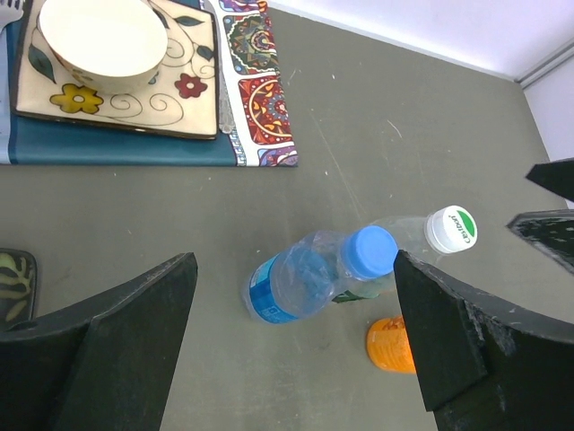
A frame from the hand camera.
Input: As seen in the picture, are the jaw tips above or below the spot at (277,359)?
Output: In the picture, the jaw tips are above the spot at (277,359).
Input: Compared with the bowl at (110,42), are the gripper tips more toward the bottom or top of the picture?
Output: The gripper tips are nearer the bottom of the picture than the bowl at (110,42).
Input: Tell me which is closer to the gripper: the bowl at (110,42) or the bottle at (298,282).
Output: the bottle
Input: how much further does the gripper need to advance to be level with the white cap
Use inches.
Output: Approx. 2.6 inches.
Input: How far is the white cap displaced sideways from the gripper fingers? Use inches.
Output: About 4.3 inches right, I think.
